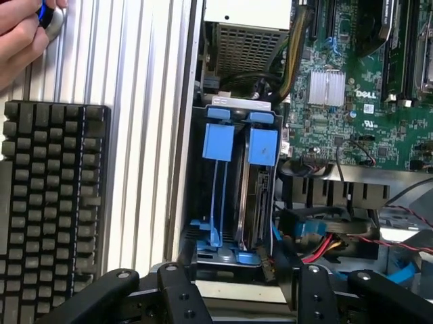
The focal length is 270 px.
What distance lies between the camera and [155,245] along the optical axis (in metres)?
0.36

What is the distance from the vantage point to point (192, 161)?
0.707ft

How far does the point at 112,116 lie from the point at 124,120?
17mm

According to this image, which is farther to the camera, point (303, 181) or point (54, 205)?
point (54, 205)

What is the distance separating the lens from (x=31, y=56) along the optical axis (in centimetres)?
31.1

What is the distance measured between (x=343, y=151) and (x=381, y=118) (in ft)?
0.22

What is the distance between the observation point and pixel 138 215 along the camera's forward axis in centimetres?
35.8

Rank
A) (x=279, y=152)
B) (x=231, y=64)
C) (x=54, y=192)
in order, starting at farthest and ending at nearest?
(x=54, y=192) > (x=231, y=64) > (x=279, y=152)

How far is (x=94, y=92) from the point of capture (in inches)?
14.08

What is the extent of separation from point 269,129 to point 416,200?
0.23 metres

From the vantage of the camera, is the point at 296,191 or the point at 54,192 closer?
the point at 296,191

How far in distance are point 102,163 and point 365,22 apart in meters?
0.36

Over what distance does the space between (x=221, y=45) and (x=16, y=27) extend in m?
0.24

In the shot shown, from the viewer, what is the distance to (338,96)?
12.97 inches

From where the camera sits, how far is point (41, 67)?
355mm

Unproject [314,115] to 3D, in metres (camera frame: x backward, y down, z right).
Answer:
(-0.340, -0.063, 0.127)

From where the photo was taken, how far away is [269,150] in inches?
7.87

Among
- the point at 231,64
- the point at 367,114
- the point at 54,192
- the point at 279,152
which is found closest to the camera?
the point at 279,152

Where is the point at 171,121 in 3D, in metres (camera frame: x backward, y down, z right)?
(-0.360, -0.059, -0.060)

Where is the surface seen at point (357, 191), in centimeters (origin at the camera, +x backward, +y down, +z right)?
(-26.4, 2.6, 14.0)

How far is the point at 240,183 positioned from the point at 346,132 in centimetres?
20.4

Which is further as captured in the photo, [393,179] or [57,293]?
[393,179]

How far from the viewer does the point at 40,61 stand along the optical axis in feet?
1.17
